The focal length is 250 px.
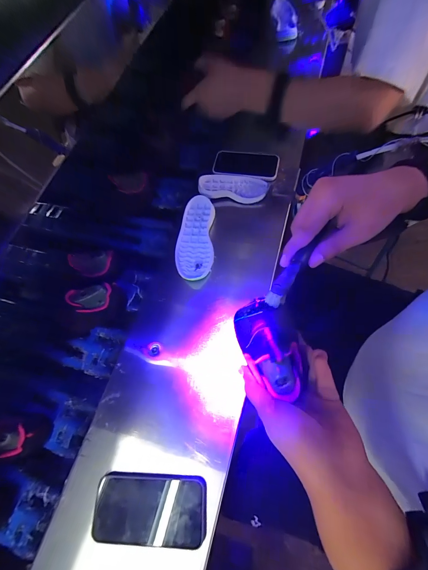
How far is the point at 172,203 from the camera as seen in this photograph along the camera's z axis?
26.44 inches

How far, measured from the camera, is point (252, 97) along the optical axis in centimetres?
49.0

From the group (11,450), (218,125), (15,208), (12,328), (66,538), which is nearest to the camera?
(66,538)

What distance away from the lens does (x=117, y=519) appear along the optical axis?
1.208 ft

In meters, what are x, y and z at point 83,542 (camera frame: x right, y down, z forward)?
(-0.192, 0.379, 0.372)

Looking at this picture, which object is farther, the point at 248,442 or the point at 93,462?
the point at 248,442

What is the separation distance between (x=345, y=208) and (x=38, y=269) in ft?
2.31

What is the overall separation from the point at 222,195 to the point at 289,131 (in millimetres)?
182

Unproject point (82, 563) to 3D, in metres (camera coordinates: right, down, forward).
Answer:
(-0.189, 0.401, 0.364)

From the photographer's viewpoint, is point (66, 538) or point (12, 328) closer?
point (66, 538)

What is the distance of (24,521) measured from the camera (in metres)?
0.42

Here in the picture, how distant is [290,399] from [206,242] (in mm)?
359

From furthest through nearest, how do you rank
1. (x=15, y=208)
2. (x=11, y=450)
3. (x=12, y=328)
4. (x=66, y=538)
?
(x=15, y=208)
(x=12, y=328)
(x=11, y=450)
(x=66, y=538)

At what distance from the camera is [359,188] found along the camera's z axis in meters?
0.26

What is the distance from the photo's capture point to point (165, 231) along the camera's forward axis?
2.068ft

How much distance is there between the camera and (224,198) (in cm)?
59.1

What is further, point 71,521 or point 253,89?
point 253,89

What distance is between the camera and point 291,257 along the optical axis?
274 millimetres

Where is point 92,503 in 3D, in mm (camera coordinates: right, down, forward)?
(-190, 342, 395)

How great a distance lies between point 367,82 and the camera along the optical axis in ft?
1.27

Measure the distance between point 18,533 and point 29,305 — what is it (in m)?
0.42

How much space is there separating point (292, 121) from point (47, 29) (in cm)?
49.5

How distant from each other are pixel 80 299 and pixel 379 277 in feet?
2.12
